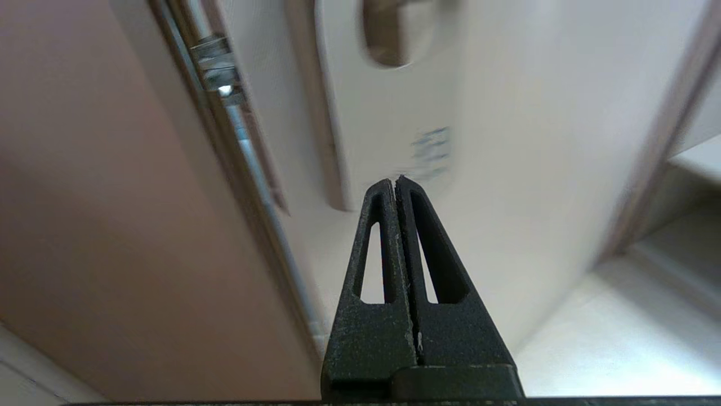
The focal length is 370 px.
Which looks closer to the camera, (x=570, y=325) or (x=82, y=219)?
(x=82, y=219)

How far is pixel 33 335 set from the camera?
0.51 m

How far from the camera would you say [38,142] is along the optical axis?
40.6cm

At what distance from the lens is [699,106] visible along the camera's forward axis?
797 mm

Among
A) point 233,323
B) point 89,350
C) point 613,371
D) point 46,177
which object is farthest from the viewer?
point 613,371

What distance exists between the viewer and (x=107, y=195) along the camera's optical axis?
1.532 feet

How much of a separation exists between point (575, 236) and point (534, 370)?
37.3 cm

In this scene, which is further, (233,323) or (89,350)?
(233,323)

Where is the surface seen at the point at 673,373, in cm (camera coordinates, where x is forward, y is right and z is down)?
(88.2, 76.9, 40.7)

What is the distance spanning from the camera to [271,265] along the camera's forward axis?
2.102ft

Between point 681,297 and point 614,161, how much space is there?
540 millimetres

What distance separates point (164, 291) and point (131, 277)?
0.06 m

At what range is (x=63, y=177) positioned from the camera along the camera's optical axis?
1.424 ft

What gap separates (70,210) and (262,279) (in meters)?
0.30

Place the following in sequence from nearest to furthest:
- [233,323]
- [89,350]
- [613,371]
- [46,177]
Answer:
[46,177] < [89,350] < [233,323] < [613,371]

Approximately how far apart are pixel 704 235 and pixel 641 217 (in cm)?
25.2

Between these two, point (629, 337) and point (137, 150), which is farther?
point (629, 337)

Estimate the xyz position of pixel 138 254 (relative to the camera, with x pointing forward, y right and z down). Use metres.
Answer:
(0.525, -0.321, 0.069)

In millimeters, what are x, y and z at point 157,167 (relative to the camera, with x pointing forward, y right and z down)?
(479, -267, -52)

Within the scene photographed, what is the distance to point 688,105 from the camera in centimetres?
79.4

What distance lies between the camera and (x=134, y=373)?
2.066ft

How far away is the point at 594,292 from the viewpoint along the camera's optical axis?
1046 millimetres

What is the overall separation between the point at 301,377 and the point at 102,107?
73.5 centimetres
